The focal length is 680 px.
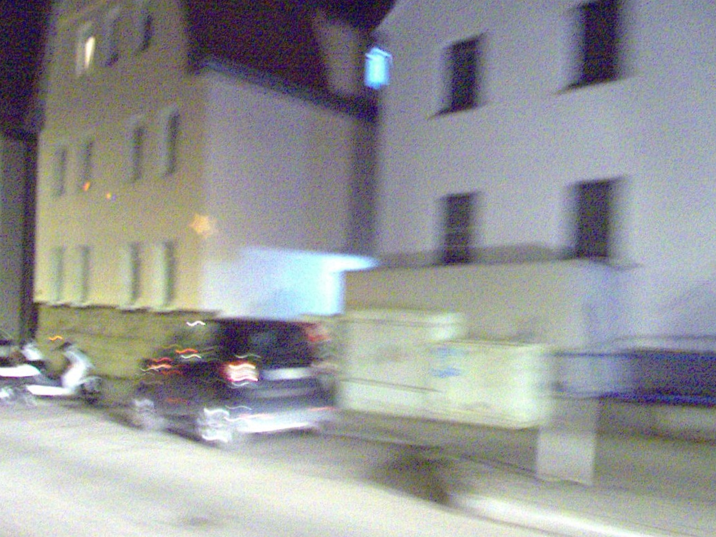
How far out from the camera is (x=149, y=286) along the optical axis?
16.8 meters

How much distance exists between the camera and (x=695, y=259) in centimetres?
1029

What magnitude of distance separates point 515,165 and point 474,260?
8.42 ft

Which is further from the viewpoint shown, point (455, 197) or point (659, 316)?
point (455, 197)

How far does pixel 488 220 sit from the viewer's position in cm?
1305

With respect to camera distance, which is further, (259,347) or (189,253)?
(189,253)

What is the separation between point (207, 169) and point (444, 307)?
267 inches

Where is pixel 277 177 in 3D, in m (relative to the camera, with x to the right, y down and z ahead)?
(-1.91, -2.12, 16.75)

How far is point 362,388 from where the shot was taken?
10.9 metres

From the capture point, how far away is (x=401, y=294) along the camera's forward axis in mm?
12044

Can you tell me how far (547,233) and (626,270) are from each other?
166 centimetres

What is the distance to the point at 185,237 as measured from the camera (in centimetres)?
1573

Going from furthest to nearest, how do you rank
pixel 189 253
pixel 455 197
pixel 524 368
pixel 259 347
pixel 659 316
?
pixel 189 253 > pixel 455 197 > pixel 659 316 > pixel 524 368 > pixel 259 347

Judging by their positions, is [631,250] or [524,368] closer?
[524,368]

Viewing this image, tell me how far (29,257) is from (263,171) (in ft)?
40.8

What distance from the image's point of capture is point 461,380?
953 centimetres

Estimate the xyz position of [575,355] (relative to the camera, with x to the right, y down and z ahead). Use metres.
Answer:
(3.13, 1.22, 9.63)

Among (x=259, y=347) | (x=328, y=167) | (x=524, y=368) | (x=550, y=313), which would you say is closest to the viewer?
(x=259, y=347)

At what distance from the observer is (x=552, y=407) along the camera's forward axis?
29.9ft

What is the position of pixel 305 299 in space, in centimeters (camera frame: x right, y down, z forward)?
(-131, 76, 1727)

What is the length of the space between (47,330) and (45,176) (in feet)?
14.9

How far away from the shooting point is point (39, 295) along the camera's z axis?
2144 centimetres

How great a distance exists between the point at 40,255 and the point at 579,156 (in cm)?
1673
